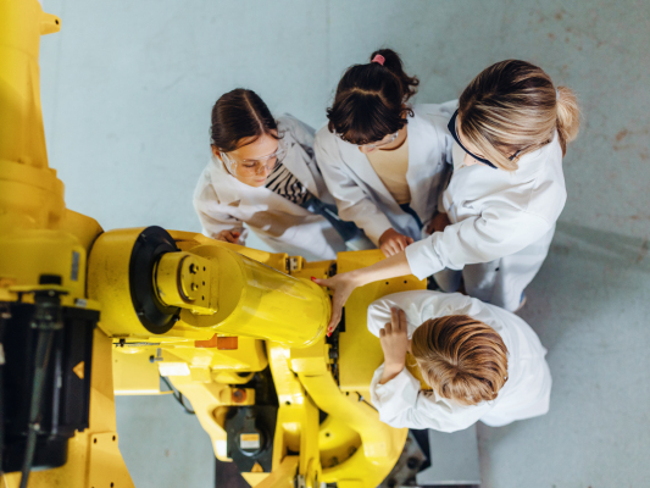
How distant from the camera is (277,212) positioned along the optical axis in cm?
202

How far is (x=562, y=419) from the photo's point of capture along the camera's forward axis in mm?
2285

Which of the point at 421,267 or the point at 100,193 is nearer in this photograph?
the point at 421,267

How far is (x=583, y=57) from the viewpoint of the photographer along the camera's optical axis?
8.05ft

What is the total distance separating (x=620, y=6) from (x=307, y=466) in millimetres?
2655

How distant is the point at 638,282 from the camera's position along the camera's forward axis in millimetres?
2253

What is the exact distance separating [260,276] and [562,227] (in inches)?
75.1

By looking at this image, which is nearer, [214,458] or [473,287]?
[473,287]

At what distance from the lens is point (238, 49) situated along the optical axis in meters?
2.97

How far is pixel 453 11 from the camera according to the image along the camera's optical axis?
2660 mm

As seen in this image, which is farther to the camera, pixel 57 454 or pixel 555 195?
pixel 555 195

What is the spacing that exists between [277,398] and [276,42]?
2.16 metres

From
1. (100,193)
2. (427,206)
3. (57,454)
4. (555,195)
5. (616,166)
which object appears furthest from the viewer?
(100,193)

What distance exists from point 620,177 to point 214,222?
197cm

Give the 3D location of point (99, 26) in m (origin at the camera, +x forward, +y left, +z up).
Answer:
(3.23, 1.57, 1.52)

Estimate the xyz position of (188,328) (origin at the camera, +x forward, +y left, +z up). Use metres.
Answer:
(1.02, 0.30, -0.18)

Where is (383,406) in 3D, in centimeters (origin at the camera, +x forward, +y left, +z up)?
(149, -18, -51)

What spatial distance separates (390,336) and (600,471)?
4.92 ft

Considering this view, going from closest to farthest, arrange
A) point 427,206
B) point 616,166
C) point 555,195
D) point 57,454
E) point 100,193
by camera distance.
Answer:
point 57,454 < point 555,195 < point 427,206 < point 616,166 < point 100,193

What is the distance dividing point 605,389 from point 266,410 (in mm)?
1616

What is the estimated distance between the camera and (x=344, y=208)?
1.92 meters

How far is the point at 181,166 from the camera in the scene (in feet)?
9.67

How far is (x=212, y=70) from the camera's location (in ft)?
9.81
